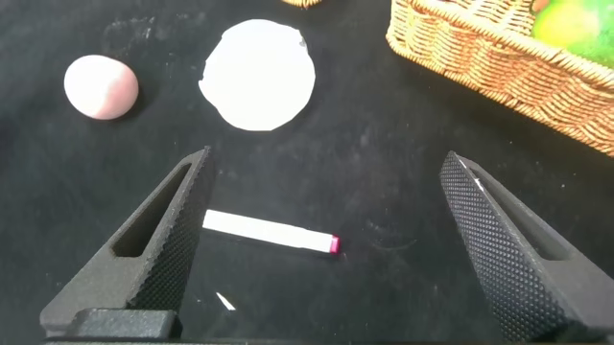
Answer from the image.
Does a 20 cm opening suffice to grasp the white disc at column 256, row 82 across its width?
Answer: Yes
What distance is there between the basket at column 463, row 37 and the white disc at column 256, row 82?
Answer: 173 mm
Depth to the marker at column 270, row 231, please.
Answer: 258 mm
